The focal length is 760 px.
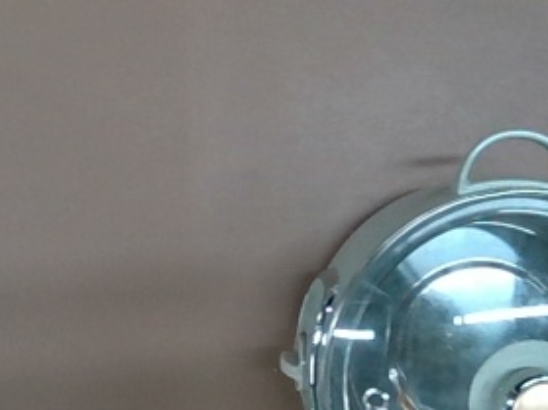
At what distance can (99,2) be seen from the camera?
58.3 centimetres

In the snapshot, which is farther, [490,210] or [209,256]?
[209,256]

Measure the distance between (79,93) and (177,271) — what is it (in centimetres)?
15.5

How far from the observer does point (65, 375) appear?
23.25 inches

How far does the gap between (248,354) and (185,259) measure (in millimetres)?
88

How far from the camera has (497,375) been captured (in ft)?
1.376

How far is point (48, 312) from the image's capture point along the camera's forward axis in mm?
590

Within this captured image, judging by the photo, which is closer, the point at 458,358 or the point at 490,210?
the point at 490,210

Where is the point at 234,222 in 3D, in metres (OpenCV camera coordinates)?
(-0.030, 0.014, 0.585)

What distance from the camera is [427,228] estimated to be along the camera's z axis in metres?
0.460

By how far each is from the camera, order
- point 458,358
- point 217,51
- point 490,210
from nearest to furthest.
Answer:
point 490,210 → point 458,358 → point 217,51

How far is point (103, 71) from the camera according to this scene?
0.584m

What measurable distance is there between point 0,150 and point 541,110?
16.28 inches

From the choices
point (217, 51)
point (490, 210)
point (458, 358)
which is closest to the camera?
point (490, 210)

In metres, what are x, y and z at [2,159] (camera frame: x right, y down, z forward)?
(-0.208, -0.034, 0.587)

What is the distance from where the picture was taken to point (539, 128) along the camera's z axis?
58.1cm

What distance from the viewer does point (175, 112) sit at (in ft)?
1.917

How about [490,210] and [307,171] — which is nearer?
[490,210]

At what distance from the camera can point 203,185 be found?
0.585 m

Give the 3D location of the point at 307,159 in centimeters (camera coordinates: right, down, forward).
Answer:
(2.6, -3.4, 58.3)

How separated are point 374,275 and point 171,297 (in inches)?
7.34

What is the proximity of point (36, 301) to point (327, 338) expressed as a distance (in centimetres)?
25.0

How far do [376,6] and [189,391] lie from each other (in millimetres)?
328
